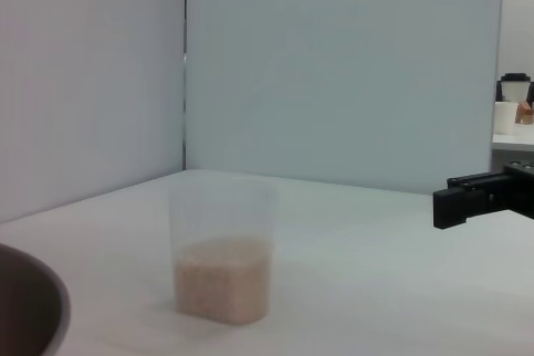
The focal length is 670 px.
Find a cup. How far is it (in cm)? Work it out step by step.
Position in the image: (223, 212)
Edges: (171, 244), (272, 251)
Apparent span = √((272 − 171)² + (251 − 244)²) = 101 px
Physical span ≈ 6.4 cm
Depth = focal length × physical span ÷ apparent span = 670 × 6.4 ÷ 101 = 42.5 cm
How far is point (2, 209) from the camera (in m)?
0.623
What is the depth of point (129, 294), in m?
0.454
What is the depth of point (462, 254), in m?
0.554
